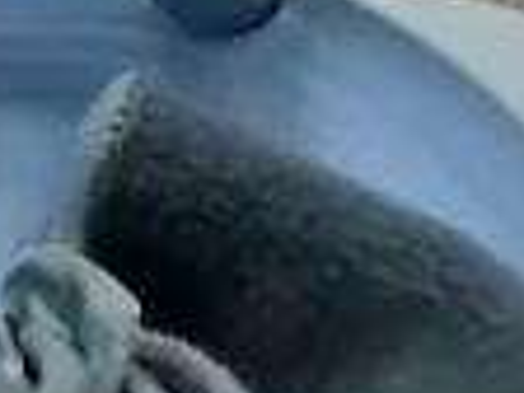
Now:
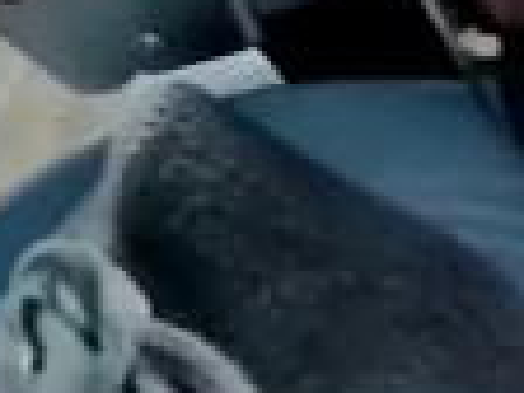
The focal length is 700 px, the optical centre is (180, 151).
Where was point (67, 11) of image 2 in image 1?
out of view
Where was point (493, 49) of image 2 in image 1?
out of view
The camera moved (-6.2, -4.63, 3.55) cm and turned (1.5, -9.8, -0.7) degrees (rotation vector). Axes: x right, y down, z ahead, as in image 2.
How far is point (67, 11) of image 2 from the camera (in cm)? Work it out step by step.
Same point in image 1: out of view, so can't triangulate
Estimated depth: about 13.5 cm
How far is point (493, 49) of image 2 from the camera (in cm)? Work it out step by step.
Same point in image 1: out of view, so can't triangulate
Estimated depth: about 11.8 cm
